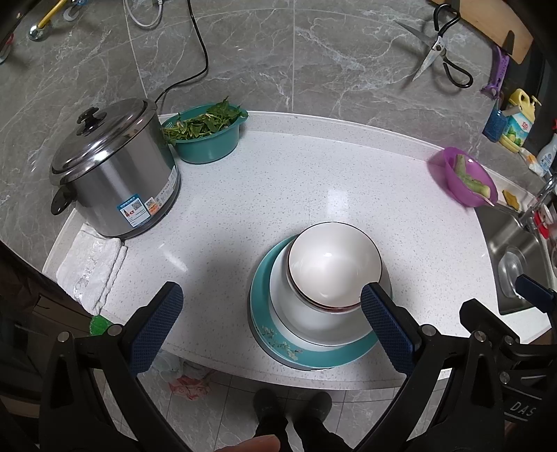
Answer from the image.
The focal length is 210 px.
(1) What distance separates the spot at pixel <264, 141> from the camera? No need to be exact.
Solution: 51 centimetres
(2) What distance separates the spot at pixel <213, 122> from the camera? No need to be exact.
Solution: 46 centimetres
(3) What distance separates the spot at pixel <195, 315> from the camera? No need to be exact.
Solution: 28 centimetres
